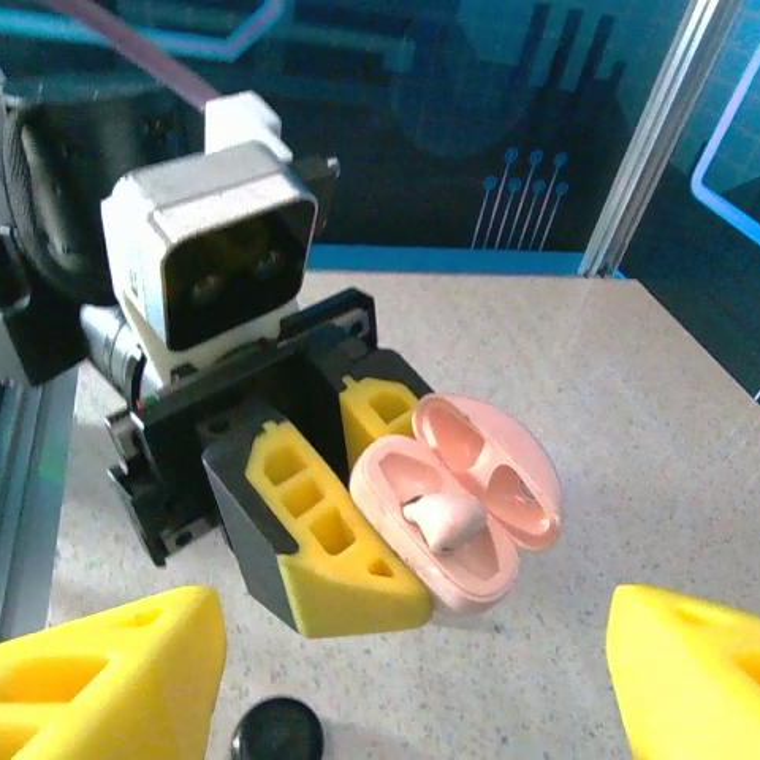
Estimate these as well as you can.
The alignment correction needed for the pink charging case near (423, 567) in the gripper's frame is 3mm to the right and 32mm down.
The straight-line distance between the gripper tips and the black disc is 292mm.
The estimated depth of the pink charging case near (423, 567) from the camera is 147mm.
